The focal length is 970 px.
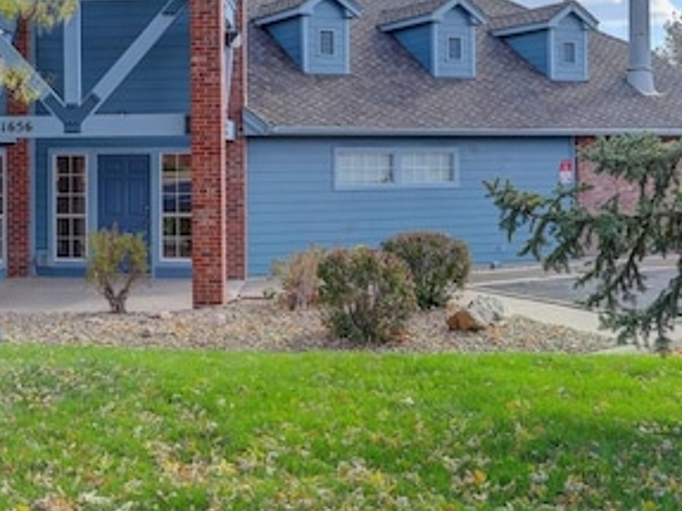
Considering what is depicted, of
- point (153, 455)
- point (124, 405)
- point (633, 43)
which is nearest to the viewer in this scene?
point (153, 455)

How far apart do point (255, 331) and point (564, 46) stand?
40.7 feet

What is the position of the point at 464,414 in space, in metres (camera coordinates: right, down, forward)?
(0.79, 1.03, 6.67)

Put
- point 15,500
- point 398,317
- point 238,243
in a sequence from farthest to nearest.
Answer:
point 238,243 → point 398,317 → point 15,500

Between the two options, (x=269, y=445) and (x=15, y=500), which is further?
(x=269, y=445)

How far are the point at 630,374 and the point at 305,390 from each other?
2.85 metres

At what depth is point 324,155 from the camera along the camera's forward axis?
1614 cm

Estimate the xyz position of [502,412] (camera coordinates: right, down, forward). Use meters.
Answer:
(1.04, 1.02, 6.74)

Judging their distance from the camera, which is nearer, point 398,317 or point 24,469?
point 24,469

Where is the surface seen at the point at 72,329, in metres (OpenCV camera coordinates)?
(-3.00, 0.83, 10.65)

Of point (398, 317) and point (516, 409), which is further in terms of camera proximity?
point (398, 317)

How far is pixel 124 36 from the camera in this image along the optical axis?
1486 cm

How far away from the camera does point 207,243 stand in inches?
482

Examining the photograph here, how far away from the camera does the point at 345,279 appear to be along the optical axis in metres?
10.0

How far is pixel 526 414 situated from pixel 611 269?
1.27m

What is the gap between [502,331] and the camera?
10887 millimetres

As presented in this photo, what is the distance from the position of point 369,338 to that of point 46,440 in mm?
4843

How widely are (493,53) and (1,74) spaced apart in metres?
12.6

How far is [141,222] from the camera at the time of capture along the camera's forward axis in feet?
51.4

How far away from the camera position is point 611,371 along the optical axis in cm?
841

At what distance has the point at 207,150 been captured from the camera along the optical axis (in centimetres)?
1214

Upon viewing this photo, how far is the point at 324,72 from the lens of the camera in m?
17.5

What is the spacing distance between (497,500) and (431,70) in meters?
14.7
